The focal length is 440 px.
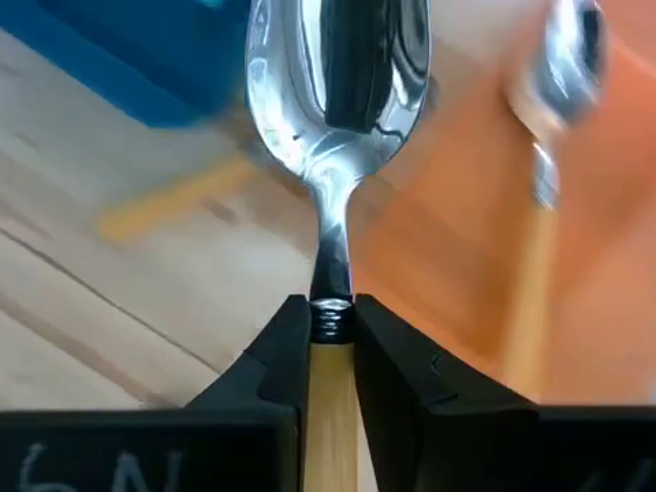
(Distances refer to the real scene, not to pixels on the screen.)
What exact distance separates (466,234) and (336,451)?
0.166 meters

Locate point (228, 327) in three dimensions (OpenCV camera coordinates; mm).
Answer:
(-57, 47, 253)

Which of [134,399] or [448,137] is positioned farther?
[134,399]

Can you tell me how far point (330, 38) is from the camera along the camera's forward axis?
99 millimetres

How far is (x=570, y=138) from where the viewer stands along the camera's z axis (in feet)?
0.752

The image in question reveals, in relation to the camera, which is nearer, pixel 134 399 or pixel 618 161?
pixel 618 161

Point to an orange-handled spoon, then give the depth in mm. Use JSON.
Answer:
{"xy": [338, 82], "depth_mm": 102}

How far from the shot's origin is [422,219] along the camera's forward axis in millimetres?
239

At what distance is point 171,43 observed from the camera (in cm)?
22.4

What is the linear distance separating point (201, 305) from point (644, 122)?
0.248 meters

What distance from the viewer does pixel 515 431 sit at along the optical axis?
45 mm

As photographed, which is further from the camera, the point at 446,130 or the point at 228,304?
the point at 228,304

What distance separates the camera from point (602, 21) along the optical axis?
0.683 ft

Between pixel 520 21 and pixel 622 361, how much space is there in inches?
7.33

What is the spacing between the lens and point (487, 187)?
23.5cm

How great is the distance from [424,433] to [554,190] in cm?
19.0

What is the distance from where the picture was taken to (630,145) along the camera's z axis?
230 millimetres

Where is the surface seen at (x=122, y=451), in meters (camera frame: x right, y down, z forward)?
(-0.016, 0.016, 0.033)
